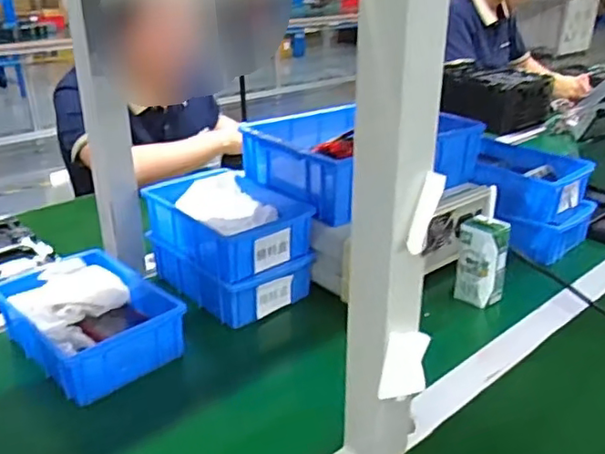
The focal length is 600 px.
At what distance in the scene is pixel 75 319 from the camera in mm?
639

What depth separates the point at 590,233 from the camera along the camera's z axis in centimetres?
95.3

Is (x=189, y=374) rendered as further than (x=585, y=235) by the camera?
No

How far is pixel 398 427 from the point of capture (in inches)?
19.98

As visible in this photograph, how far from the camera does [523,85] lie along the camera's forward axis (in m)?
1.557

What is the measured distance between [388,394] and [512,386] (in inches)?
9.38

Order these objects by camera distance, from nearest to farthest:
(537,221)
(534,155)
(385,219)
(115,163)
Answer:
(385,219)
(115,163)
(537,221)
(534,155)

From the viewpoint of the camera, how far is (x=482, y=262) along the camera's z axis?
2.397ft

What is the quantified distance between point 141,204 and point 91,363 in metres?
0.284

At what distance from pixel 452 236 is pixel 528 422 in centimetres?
32.0

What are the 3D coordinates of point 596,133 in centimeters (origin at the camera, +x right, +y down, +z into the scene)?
(73.1, -23.2, 148.4)

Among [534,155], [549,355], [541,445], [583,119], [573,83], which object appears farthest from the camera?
[573,83]

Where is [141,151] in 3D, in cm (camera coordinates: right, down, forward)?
(-31.7, -14.8, 118.1)

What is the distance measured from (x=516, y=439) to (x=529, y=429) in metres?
0.019

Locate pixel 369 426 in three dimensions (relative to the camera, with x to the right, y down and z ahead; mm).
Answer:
(56, 167, 496)

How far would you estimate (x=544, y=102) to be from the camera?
1.617 metres

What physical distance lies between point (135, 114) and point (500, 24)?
4.744 feet

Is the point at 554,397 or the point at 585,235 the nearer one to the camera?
the point at 554,397

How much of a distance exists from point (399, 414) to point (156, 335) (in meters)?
0.265

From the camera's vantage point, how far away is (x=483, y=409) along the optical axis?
58.5 centimetres

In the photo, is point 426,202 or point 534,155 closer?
point 426,202

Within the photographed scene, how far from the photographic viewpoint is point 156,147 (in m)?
1.210

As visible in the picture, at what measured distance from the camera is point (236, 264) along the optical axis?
0.674m
